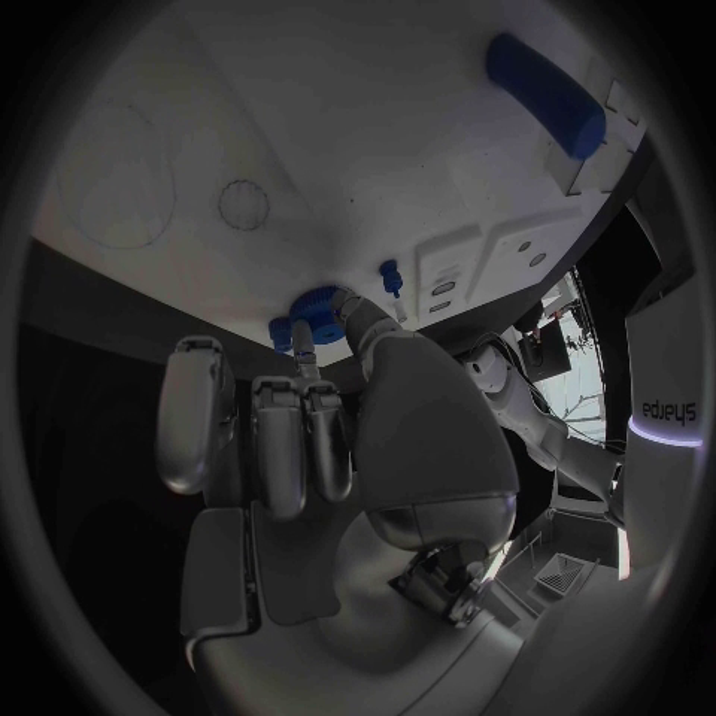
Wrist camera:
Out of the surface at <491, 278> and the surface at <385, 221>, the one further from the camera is the surface at <491, 278>.
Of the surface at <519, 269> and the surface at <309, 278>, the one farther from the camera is the surface at <519, 269>.
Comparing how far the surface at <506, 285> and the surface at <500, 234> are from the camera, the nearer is the surface at <500, 234>.
